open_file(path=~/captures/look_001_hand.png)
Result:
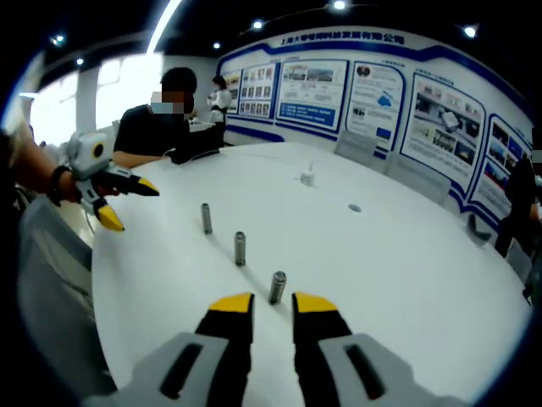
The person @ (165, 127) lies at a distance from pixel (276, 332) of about 871 millimeters.
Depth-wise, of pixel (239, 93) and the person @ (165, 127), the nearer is the person @ (165, 127).
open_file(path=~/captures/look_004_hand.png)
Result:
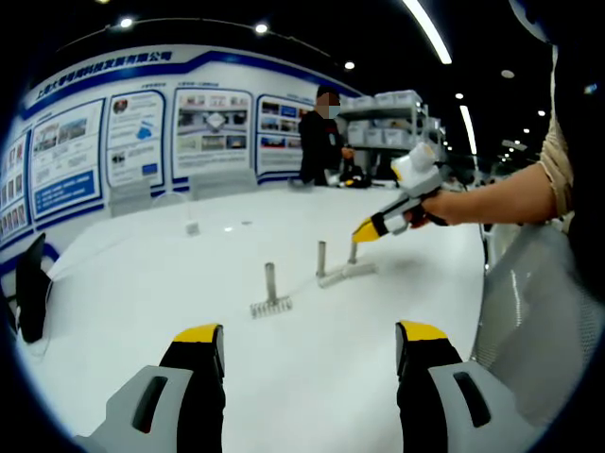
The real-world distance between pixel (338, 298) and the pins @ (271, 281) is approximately 96 millimeters.
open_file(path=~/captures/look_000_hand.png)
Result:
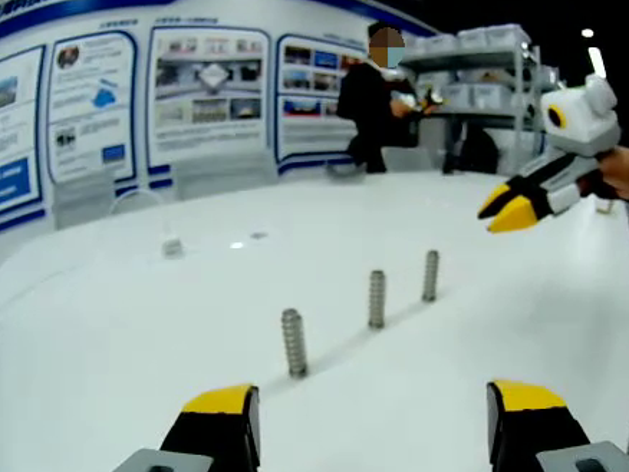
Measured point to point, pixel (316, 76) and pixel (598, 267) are 2554 millimeters apart.
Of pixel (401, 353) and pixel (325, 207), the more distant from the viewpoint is pixel (325, 207).
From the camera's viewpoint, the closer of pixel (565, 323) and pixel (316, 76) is pixel (565, 323).
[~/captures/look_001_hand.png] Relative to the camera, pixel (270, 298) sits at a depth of 202 millimeters.
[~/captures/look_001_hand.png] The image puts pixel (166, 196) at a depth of 396 millimeters.
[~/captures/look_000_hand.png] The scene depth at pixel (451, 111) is 2339 millimeters.
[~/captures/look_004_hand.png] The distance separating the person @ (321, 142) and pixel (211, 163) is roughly 1277 millimeters.
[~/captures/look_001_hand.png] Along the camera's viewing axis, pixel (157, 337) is 132 millimeters out.
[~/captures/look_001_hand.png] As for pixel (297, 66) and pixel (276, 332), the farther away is pixel (297, 66).
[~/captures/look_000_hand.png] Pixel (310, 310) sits 320 millimeters from the camera.
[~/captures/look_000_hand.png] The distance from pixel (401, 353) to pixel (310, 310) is 113 millimeters.
